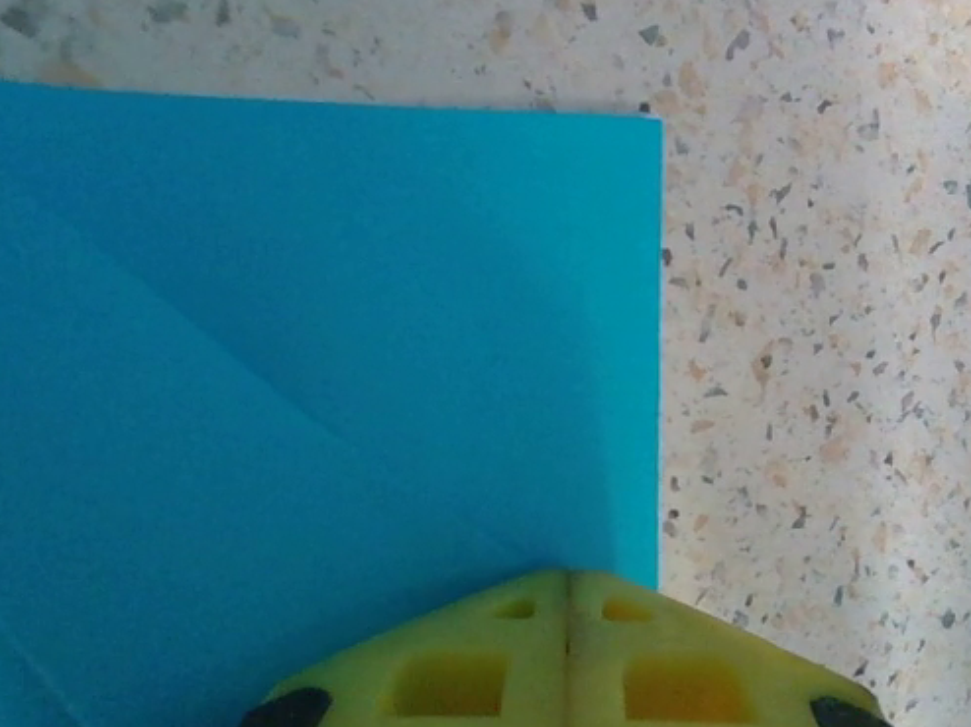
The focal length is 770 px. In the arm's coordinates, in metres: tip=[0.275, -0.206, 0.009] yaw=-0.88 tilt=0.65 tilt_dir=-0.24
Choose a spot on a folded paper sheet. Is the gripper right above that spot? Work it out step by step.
Folded paper sheet: pixel (321, 354)
Going straight down, the gripper lands at: (566, 614)
Error right in the picture ≈ -0.028 m
Error up in the picture ≈ 0.034 m
Picture right, in the arm's axes = (cos(yaw), sin(yaw)) = (cos(-0.88), sin(-0.88)) = (0.637, -0.771)
Picture up, in the arm's axes = (-sin(yaw), cos(yaw)) = (0.771, 0.637)
Move = error right * picture right + error up * picture up = -0.028 * (0.637, -0.771) + 0.034 * (0.771, 0.637) = (0.008, 0.043) m
Target = tip + move = (0.275, -0.206) + (0.008, 0.043) = (0.283, -0.163) m
Distance to move = sqrt(0.008^2 + 0.043^2) = 0.044 m
Lined up (within 0.02 m)? 0.044 >= 0.02, so no
